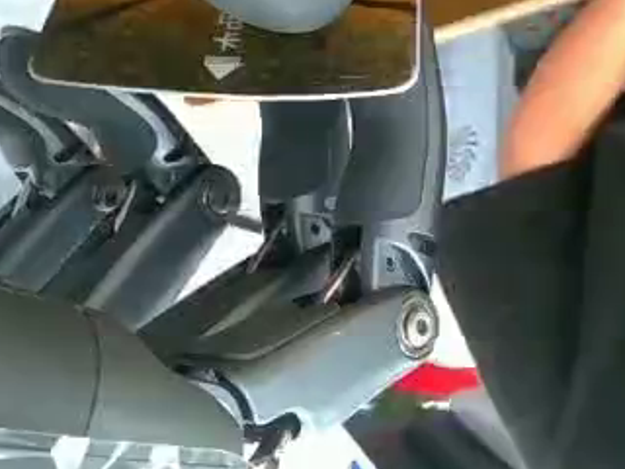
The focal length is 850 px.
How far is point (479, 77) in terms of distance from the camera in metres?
0.813

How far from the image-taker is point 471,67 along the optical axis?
0.814 metres

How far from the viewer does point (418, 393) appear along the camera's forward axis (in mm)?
1352

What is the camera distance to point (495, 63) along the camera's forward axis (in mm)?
813

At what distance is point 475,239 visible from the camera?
0.778m

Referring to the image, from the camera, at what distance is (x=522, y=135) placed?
0.759 metres

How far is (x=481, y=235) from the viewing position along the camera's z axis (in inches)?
30.49
